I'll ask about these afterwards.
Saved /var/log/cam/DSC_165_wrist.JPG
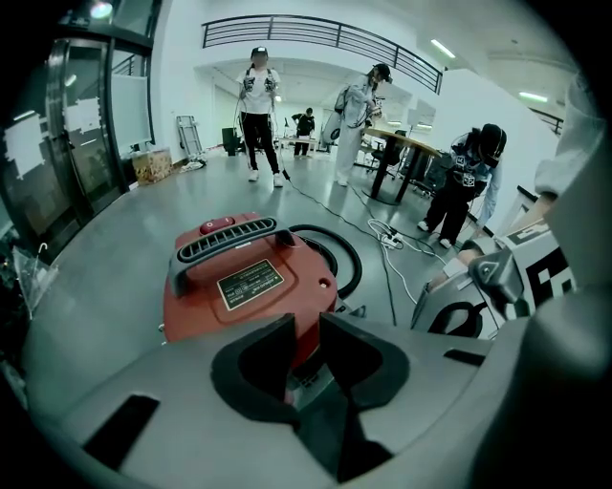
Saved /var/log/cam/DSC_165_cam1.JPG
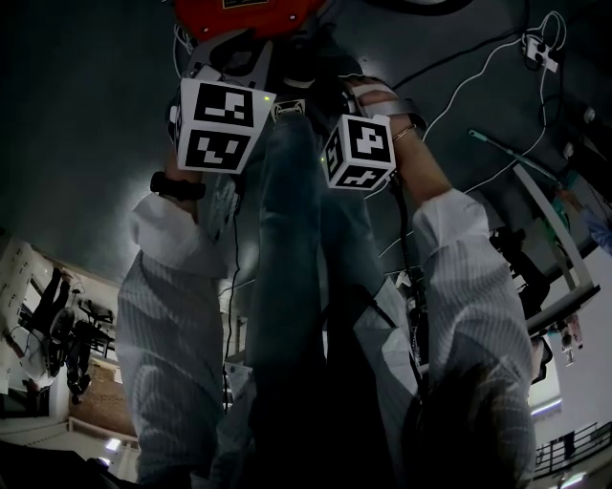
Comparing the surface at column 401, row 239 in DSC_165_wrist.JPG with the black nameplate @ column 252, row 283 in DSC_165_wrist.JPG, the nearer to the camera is the black nameplate @ column 252, row 283 in DSC_165_wrist.JPG.
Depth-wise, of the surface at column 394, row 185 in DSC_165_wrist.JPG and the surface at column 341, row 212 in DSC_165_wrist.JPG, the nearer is the surface at column 341, row 212 in DSC_165_wrist.JPG.
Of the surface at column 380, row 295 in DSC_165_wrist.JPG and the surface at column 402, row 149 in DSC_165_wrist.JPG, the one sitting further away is the surface at column 402, row 149 in DSC_165_wrist.JPG.
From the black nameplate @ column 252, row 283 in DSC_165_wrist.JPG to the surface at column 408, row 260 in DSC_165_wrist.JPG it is 105 centimetres.
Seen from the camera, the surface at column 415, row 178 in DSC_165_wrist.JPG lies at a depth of 338 centimetres.
